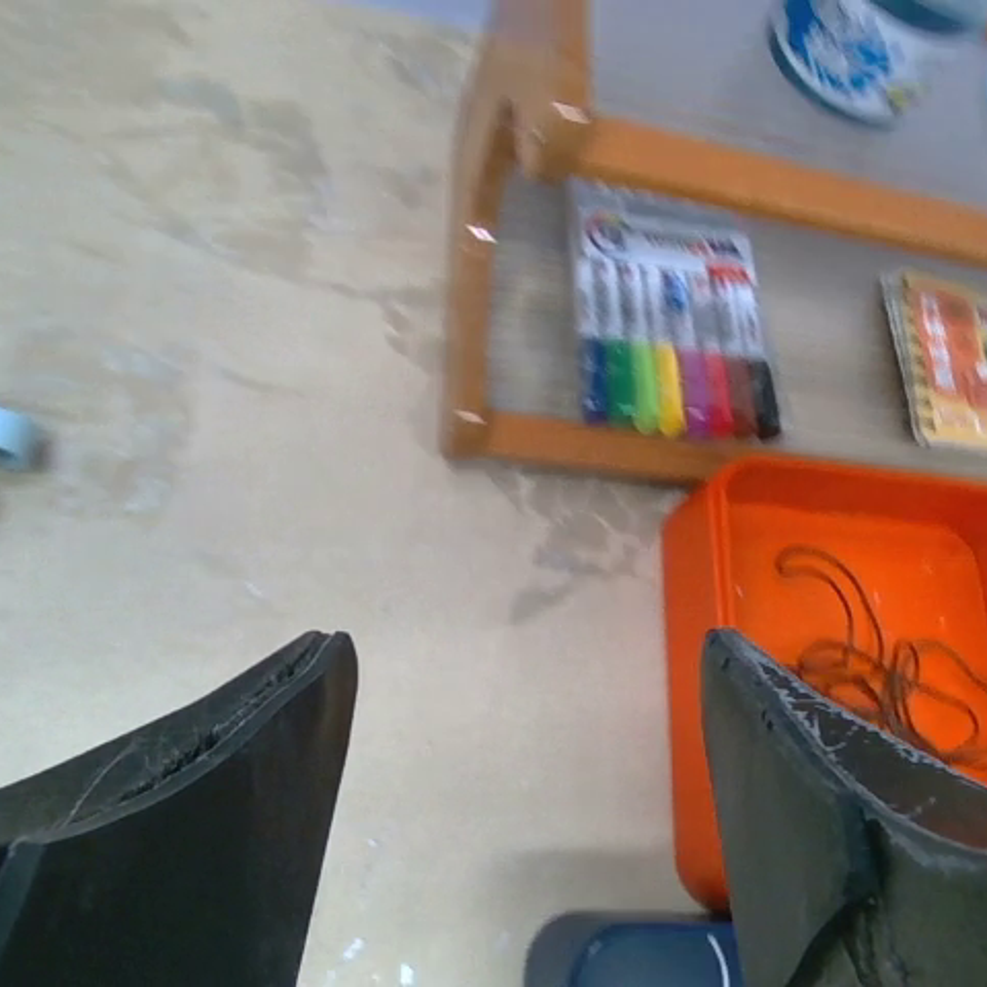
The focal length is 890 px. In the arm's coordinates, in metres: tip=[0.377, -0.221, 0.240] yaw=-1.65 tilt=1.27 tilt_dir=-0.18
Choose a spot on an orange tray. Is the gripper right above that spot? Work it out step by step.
Orange tray: pixel (946, 543)
Going straight down, the gripper lands at: (368, 792)
Offset right in the picture ≈ 0.289 m
Offset up in the picture ≈ 0.136 m
Picture right, in the arm's axes = (cos(yaw), sin(yaw)) = (cos(-1.65), sin(-1.65)) = (-0.079, -0.997)
Picture up, in the arm's axes = (-sin(yaw), cos(yaw)) = (0.997, -0.079)
Move = offset right · picture right + offset up · picture up = 0.289 · (-0.079, -0.997) + 0.136 · (0.997, -0.079) = (0.113, -0.299) m
Goal = tip + move = (0.377, -0.221) + (0.113, -0.299) = (0.490, -0.520) m
Distance to move = √(0.113² + (-0.299)²) = 0.320 m
Lined up (within 0.02 m)? 0.320 ≥ 0.02, so no
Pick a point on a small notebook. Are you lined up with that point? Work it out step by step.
Small notebook: pixel (946, 319)
Going straight down, the gripper lands at: (368, 792)
Offset right in the picture ≈ 0.287 m
Offset up in the picture ≈ 0.257 m
Picture right, in the arm's axes = (cos(yaw), sin(yaw)) = (cos(-1.65), sin(-1.65)) = (-0.079, -0.997)
Picture up, in the arm's axes = (-sin(yaw), cos(yaw)) = (0.997, -0.079)
Move = offset right · picture right + offset up · picture up = 0.287 · (-0.079, -0.997) + 0.257 · (0.997, -0.079) = (0.234, -0.306) m
Goal = tip + move = (0.377, -0.221) + (0.234, -0.306) = (0.611, -0.527) m
Distance to move = √(0.234² + (-0.306)²) = 0.385 m
Lined up (within 0.02 m)? 0.385 ≥ 0.02, so no
